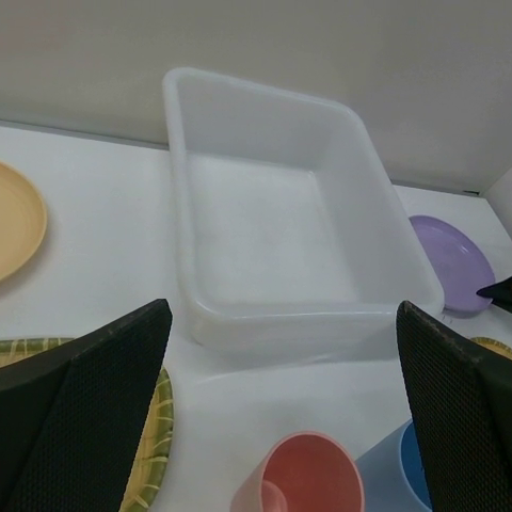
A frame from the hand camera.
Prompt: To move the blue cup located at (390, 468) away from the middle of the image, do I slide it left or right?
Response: right

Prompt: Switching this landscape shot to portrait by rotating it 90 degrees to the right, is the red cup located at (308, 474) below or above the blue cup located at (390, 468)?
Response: above

